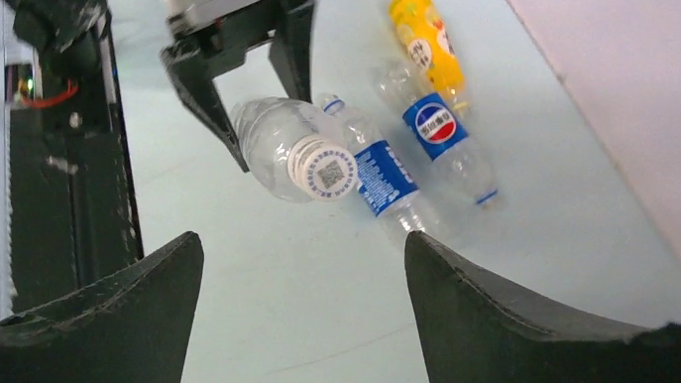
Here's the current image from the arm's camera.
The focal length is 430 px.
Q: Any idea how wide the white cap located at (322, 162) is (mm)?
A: About 36 mm, judging by the image.
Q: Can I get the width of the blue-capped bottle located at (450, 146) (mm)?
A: Around 56 mm, I'd say.
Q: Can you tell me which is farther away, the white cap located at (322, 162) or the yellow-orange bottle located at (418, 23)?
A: The yellow-orange bottle is farther.
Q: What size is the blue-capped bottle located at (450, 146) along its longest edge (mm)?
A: Estimated 240 mm.
